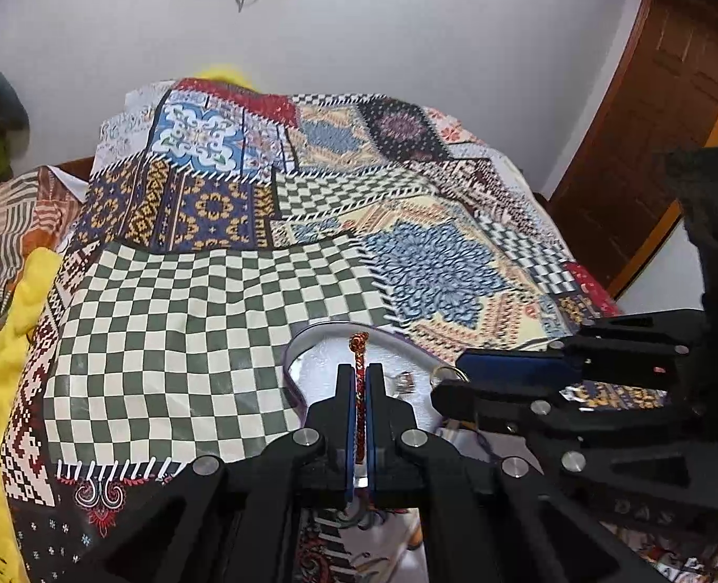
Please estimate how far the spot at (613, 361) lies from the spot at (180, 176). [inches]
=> around 16 inches
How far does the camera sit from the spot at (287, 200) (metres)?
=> around 0.37 metres
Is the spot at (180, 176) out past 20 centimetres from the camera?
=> yes
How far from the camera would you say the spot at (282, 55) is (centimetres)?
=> around 95 centimetres
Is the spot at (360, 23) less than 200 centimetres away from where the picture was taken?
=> yes
